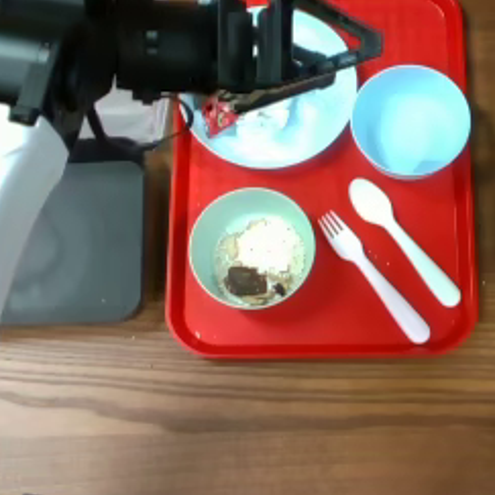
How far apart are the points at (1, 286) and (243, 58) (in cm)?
18.8
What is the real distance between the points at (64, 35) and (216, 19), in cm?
10.4
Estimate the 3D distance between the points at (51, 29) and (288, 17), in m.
0.14
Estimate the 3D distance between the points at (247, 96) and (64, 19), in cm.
11.7
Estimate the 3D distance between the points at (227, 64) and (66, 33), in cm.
9.9
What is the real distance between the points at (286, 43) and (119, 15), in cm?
9.9
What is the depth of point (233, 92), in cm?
53.7
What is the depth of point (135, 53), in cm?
54.3
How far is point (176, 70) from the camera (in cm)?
55.4
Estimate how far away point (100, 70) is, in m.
0.50
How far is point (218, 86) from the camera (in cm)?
53.4
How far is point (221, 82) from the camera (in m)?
0.53
